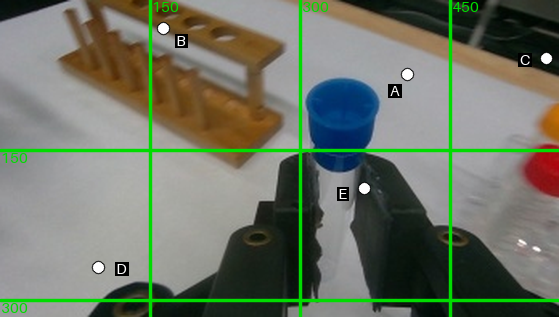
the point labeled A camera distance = 39.7 cm
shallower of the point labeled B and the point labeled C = the point labeled B
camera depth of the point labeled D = 23.4 cm
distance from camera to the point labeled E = 8.9 cm
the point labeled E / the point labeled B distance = 26.0 cm
